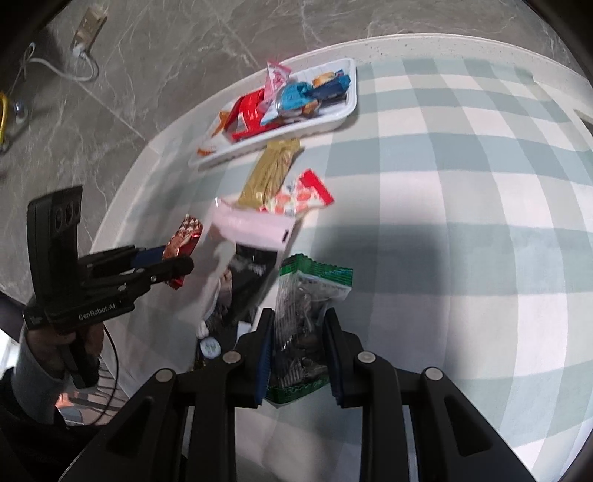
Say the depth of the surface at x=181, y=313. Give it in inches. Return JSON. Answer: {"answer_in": 9.1}
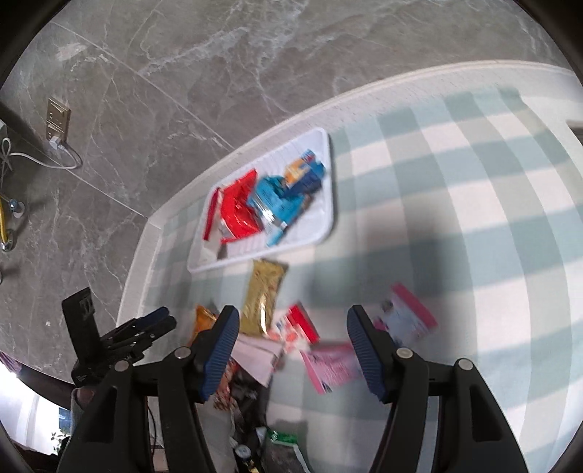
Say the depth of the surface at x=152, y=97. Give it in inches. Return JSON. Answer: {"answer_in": 10.1}
